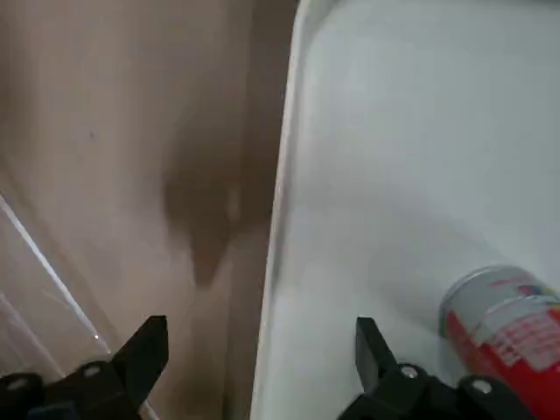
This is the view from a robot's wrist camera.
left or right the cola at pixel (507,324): right
